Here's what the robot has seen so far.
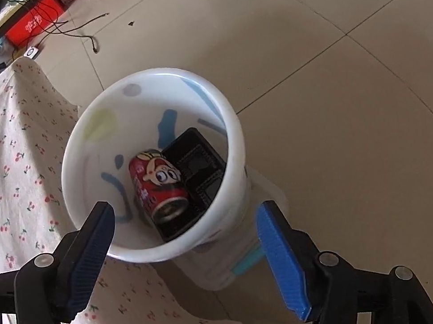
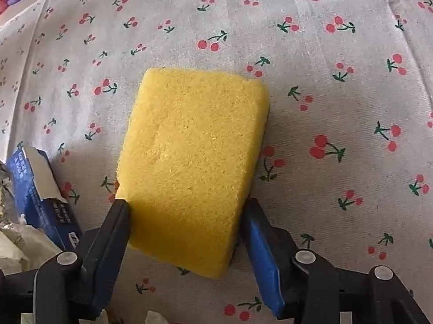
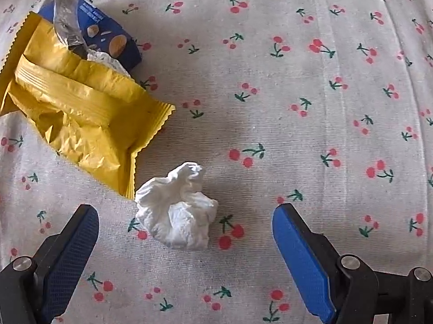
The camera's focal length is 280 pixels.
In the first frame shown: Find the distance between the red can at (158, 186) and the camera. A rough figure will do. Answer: 31 centimeters
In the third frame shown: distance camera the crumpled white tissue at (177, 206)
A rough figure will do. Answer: 12 centimeters
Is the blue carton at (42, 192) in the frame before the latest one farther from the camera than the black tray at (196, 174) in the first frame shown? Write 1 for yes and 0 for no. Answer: 0
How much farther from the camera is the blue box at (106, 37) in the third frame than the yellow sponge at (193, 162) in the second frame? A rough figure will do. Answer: 4 centimeters
